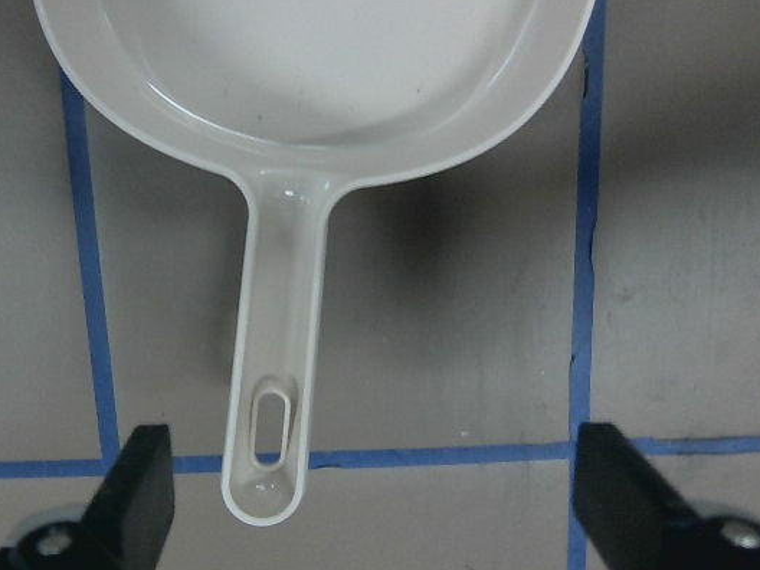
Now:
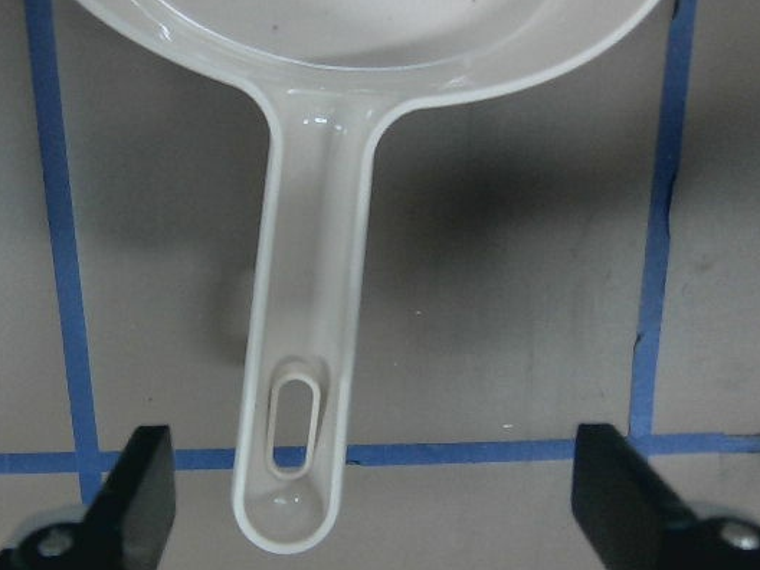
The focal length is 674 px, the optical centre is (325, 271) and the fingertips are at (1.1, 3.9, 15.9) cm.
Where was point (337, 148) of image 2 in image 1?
[302, 215]
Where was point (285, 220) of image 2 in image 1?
[261, 271]
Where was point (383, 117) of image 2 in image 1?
[336, 190]
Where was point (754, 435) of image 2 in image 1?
[680, 439]
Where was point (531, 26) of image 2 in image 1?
[465, 110]
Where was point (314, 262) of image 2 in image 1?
[285, 302]
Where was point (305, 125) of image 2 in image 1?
[276, 198]
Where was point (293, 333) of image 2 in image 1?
[270, 357]
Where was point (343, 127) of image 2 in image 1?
[306, 198]
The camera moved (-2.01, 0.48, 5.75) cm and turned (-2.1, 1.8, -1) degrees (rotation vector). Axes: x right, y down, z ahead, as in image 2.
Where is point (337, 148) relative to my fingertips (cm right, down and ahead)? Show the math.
Same point in image 1: (302, 215)
Lens distortion: small
Corrected for the turn = (302, 215) rotated by (2.1, -1.8, 1) degrees = (282, 189)
Parallax in x = 282 - 337 = -55 px
Pixels from centre = 282 - 325 = -43 px
Depth = (focal length × move right - pixels from centre × move ahead) / parallax = (674 × (-2.01) - (-43) × 5.75) / (-55) = (-1354.74 - (-247.25)) / (-55) = -1107.49 / (-55) = 20.1 cm
Right of the camera = (x - centre x) × depth / focal length = (337 - 325) × 20.1 / 674 = 0.4 cm
Down from the camera = (y - centre y) × depth / focal length = (148 - 271) × 20.1 / 674 = -3.7 cm
Offset = (right, down, depth) - fingertips = (0.4, -3.7, 20.1) - (1.1, 3.9, 15.9) = (-0.7, -7.6, 4.2) cm
Would the fingertips close on that exact spot? no
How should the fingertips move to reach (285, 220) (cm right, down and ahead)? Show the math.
Same point in image 1: (261, 271)
Lens distortion: small
Corrected for the turn = (261, 271) rotated by (2.1, -1.8, 1) degrees = (240, 245)
Parallax in x = 240 - 285 = -45 px
Pixels from centre = 240 - 325 = -85 px
Depth = (focal length × move right - pixels from centre × move ahead) / parallax = (674 × (-2.01) - (-85) × 5.75) / (-45) = (-1354.74 - (-488.75)) / (-45) = -865.99 / (-45) = 19.2 cm
Right of the camera = (x - centre x) × depth / focal length = (285 - 325) × 19.2 / 674 = -1.1 cm
Down from the camera = (y - centre y) × depth / focal length = (220 - 271) × 19.2 / 674 = -1.5 cm
Offset = (right, down, depth) - fingertips = (-1.1, -1.5, 19.2) - (1.1, 3.9, 15.9) = (-2.2, -5.4, 3.3) cm
Would the fingertips close on that exact spot? no
